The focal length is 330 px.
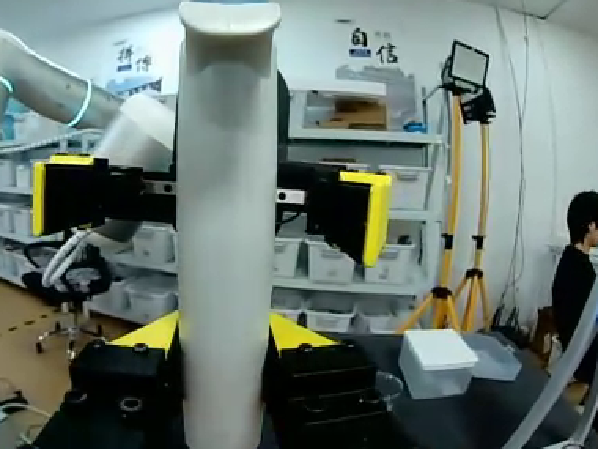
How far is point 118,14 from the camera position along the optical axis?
7.509ft

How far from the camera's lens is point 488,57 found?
146.0cm

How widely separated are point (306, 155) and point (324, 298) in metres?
0.943

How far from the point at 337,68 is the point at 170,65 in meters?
1.337

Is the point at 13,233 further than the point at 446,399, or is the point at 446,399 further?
the point at 13,233

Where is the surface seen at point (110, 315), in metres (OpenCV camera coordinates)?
(-1.395, 0.738, 2.182)

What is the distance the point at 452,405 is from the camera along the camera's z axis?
1.374ft

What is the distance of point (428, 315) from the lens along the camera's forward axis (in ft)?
6.234

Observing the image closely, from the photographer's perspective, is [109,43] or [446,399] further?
[109,43]

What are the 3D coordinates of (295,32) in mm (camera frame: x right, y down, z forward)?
(30, -1431, 2213)

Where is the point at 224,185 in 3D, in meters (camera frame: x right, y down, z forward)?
(-0.016, -0.009, 0.070)

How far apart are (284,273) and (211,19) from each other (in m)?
1.858

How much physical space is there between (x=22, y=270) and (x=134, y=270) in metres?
1.083

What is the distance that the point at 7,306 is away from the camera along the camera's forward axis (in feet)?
5.906

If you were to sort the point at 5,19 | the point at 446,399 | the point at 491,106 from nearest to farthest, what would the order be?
the point at 446,399 < the point at 491,106 < the point at 5,19

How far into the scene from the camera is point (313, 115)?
2.149 meters

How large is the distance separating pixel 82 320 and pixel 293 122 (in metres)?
2.009

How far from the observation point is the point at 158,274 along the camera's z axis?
2256 mm

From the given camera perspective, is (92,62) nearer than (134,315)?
No

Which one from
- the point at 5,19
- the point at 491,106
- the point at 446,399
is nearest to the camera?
the point at 446,399

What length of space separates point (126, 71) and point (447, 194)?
2643mm

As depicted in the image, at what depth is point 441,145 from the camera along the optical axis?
5.943 feet

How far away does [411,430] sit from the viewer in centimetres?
37.2
